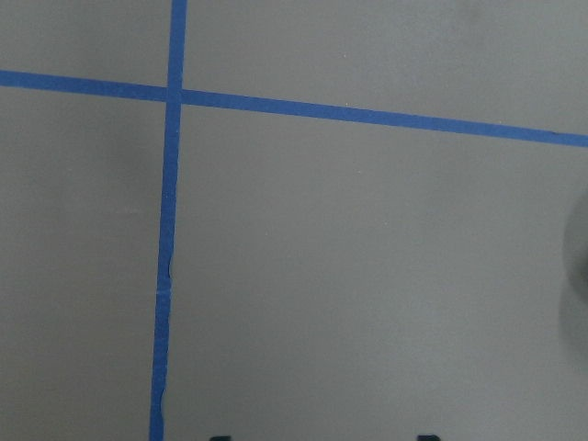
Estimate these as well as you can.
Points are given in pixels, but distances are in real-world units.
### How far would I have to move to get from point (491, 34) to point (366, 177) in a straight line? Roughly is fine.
153 millimetres

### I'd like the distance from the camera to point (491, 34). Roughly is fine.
334 millimetres

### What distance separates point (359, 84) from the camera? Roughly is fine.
315 millimetres

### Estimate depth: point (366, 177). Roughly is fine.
320 millimetres

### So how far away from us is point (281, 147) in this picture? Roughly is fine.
307 millimetres

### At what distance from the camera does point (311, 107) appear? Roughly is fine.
309 millimetres

